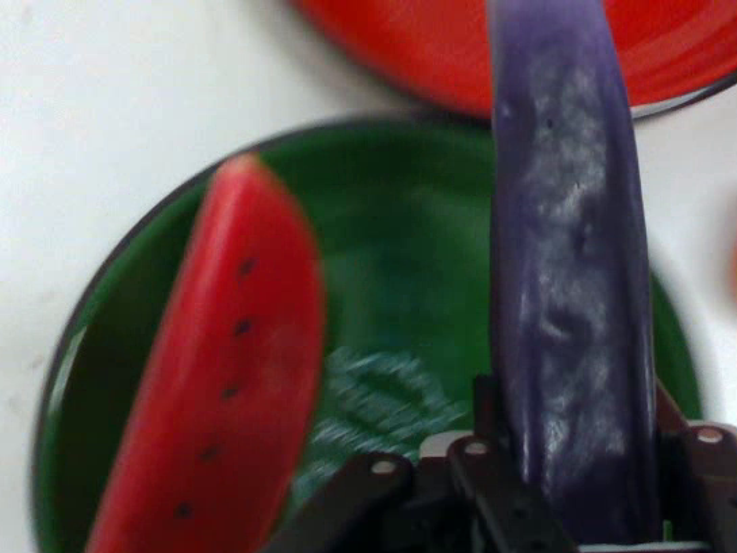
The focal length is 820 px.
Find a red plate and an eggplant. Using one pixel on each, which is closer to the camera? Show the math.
Red plate: pixel (680, 46), depth ≈ 30.1 cm
Eggplant: pixel (569, 300), depth ≈ 16.1 cm
Comparison: 16.1 < 30.1
Closer to the camera: eggplant
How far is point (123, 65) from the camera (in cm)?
32.1
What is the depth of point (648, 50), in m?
0.302
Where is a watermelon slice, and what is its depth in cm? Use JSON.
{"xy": [211, 446], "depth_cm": 23.6}
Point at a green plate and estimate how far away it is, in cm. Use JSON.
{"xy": [395, 192], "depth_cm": 28.7}
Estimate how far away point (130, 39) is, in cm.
32.2
